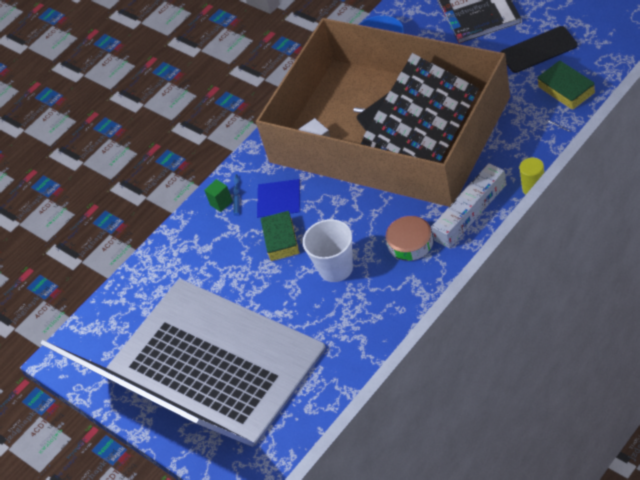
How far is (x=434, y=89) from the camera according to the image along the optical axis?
2.75m

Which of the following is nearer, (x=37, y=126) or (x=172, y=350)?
(x=172, y=350)

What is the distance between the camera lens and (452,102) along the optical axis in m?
2.75

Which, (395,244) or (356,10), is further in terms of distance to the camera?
(356,10)

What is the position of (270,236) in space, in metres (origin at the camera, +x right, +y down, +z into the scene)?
(-0.094, -0.007, 2.677)

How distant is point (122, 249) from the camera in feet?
12.67

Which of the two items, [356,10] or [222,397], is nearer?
[222,397]

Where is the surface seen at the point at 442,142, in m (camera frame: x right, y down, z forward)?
(0.234, -0.186, 2.700)

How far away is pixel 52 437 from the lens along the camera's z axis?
3.52 m

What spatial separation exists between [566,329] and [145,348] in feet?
2.55

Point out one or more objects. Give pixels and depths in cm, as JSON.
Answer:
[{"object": "sponge", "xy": [566, 84], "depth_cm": 277.7}]

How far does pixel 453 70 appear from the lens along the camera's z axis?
2.84 meters

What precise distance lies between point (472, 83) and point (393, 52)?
6.85 inches

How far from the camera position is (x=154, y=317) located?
2.63 metres

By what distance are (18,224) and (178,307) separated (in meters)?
1.49

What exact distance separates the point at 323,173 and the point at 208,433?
600 millimetres

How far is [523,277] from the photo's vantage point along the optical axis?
237.1cm

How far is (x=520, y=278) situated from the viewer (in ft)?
7.75
